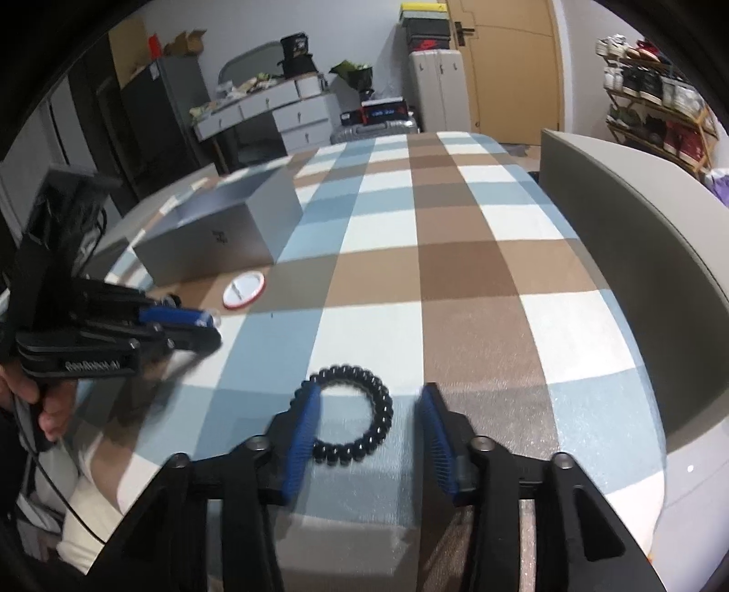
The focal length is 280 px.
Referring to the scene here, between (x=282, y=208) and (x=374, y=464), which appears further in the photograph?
(x=282, y=208)

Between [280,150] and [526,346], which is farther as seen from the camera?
[280,150]

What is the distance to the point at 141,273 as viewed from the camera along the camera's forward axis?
0.33 meters

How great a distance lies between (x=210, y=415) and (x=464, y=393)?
14.5 cm

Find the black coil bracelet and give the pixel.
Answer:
[349, 415]

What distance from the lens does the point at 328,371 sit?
14.5 cm

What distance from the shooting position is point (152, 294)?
26.5 cm

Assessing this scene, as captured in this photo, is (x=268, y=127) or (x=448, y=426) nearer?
(x=448, y=426)

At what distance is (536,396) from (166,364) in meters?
0.25

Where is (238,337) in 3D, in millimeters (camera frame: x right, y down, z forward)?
(-94, 15, 182)

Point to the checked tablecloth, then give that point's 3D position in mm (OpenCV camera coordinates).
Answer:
(456, 273), at (57, -29, 183)

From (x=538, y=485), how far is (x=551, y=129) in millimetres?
2537

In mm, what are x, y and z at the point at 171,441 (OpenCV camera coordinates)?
(-127, 80, 132)

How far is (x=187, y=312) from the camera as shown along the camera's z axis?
17.5 centimetres

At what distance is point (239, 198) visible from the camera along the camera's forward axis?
28.4 centimetres

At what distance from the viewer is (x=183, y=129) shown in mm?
1301

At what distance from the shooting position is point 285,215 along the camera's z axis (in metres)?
0.26

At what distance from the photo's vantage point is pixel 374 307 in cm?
17.7

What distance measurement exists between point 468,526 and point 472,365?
3.11 inches
